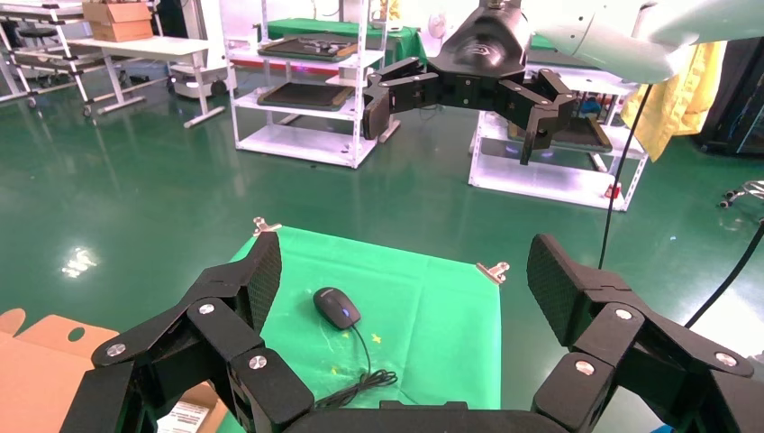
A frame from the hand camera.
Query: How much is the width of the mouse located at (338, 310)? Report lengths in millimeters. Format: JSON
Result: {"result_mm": 62}
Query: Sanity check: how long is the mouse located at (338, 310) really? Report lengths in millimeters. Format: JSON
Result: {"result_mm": 109}
